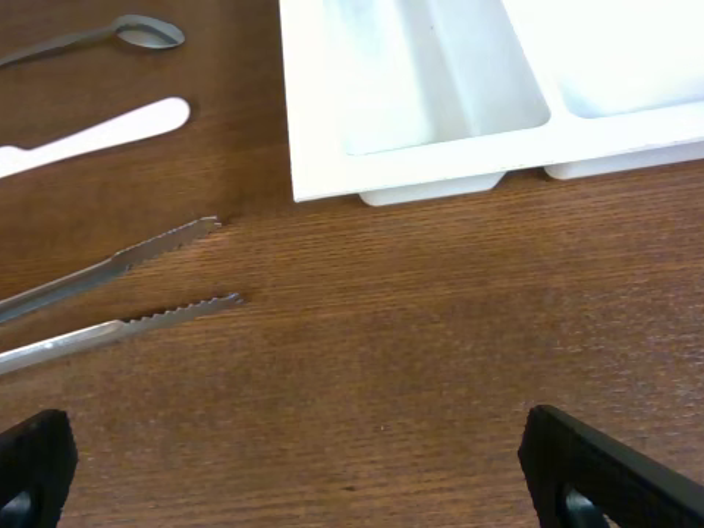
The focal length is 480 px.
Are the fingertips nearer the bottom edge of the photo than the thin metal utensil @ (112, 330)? Yes.
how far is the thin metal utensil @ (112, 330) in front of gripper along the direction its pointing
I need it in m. 0.099 metres along the approach axis.
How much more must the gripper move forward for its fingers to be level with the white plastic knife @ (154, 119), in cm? It's 19.3 centimetres.
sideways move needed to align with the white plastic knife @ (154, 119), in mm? My estimate is 79 millimetres to the left.
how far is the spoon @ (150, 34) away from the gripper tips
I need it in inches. Around 10.8 inches, I'd say.
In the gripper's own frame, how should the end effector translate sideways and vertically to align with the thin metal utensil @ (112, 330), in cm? Shift 8.0 centimetres to the left and 4.2 centimetres down.
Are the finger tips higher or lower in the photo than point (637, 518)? The finger tips are higher in the photo.
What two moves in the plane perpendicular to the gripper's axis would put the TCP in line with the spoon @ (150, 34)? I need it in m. The in-plane displacement from the gripper axis to the spoon @ (150, 34) amounts to 0.092 metres to the left and 0.072 metres up.
